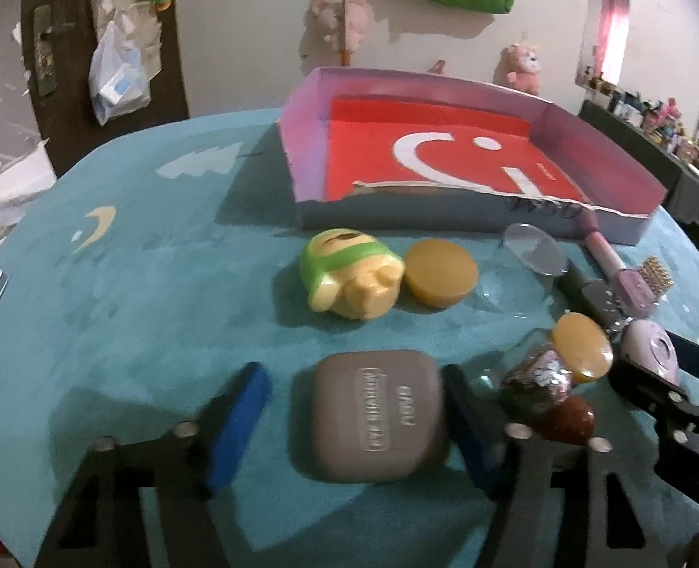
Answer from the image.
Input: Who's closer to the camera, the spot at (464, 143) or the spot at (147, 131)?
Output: the spot at (464, 143)
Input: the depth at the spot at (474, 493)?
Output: 87 mm
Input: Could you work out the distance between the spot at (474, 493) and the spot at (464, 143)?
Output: 324 mm
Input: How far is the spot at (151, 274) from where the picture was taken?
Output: 158 mm
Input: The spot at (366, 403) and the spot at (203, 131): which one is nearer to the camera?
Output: the spot at (366, 403)
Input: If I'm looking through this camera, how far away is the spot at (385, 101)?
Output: 301 mm
